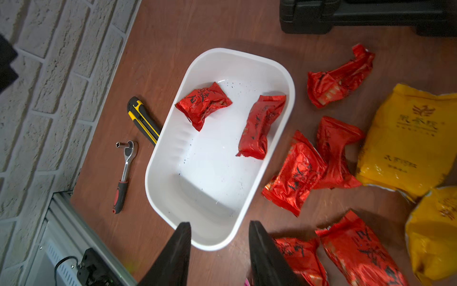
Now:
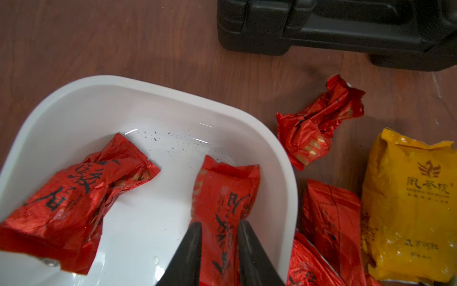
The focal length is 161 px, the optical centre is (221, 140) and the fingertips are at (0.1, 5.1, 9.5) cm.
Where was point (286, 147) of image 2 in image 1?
[312, 93]
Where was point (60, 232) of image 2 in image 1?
[192, 114]
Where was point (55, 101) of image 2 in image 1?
[199, 59]
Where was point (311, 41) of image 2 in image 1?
[342, 21]
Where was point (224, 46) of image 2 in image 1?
[283, 31]
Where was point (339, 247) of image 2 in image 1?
[330, 149]
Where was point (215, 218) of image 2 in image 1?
[255, 117]
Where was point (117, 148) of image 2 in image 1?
[214, 88]
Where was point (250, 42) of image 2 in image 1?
[299, 26]
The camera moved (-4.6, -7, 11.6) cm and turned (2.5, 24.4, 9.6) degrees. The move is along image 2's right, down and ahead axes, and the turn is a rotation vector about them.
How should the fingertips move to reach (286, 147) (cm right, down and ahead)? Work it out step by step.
Match in image 1: (312, 93)
Lens distortion: small
Corrected for the turn = (312, 93) rotated by (-2.5, -24.4, -9.6) degrees = (228, 98)
Shift in x = 228 - 286 = -58 px
Pixels from centre = 228 - 221 = 7 px
Depth = (focal length × move right - pixels from centre × move ahead) / shift = (161 × (-4.6) - 7 × 11.6) / (-58) = (-740.6 - 81.2) / (-58) = -821.8 / (-58) = 14.2 cm
Right of the camera = (x - centre x) × depth / focal length = (286 - 221) × 14.2 / 161 = 5.7 cm
Down from the camera = (y - centre y) × depth / focal length = (147 - 140) × 14.2 / 161 = 0.6 cm
Offset = (right, down, depth) - fingertips = (5.7, 0.6, 14.2) - (0.1, 5.1, 9.5) = (5.6, -4.5, 4.7) cm
Would closing now pinch that exact spot? no
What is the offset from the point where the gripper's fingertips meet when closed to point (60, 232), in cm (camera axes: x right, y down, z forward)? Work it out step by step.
Match in image 1: (192, 114)
Lens distortion: small, but non-square pixels can throw off triangulation
Estimated depth ≈ 9.8 cm
Right of the camera ≈ -9.9 cm
Down from the camera ≈ 5.2 cm
Offset = (right, down, depth) - fingertips = (-9.9, 5.2, 9.8) - (0.1, 5.1, 9.5) = (-10.0, 0.1, 0.3) cm
Would closing now pinch that exact spot? no
